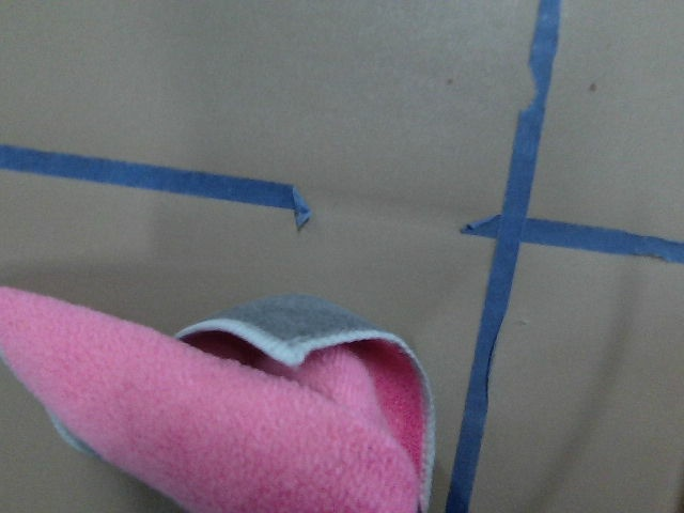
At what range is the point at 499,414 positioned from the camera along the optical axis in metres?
0.21

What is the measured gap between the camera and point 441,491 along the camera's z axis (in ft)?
0.70

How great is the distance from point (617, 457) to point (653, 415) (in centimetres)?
2.4

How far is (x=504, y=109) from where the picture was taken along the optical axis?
19.4 cm

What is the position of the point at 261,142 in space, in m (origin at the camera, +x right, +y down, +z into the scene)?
(-0.033, -0.045, 0.197)

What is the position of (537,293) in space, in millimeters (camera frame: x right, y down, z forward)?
(79, 16, 202)

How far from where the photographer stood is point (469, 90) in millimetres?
193

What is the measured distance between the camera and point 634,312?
203mm

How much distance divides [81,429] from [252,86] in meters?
0.14

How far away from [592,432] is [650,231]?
0.09 meters

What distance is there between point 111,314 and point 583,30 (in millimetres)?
220

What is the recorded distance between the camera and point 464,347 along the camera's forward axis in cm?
20.6

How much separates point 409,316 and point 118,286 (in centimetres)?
12.1

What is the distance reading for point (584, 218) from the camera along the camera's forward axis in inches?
7.81

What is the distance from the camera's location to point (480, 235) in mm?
200

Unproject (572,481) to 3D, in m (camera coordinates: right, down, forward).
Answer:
(0.098, 0.097, 0.212)

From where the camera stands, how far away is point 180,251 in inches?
7.97

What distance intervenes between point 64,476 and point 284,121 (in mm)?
181
